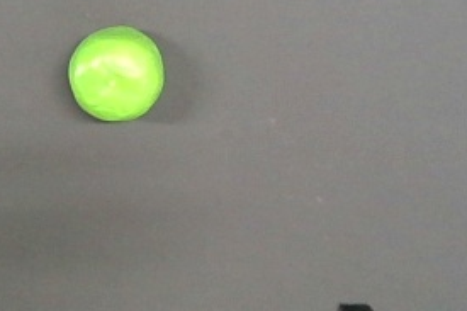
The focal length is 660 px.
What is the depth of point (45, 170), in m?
0.600
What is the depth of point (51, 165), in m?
0.599
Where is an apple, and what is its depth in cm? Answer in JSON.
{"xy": [116, 73], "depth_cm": 51.1}
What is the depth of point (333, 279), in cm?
62.1
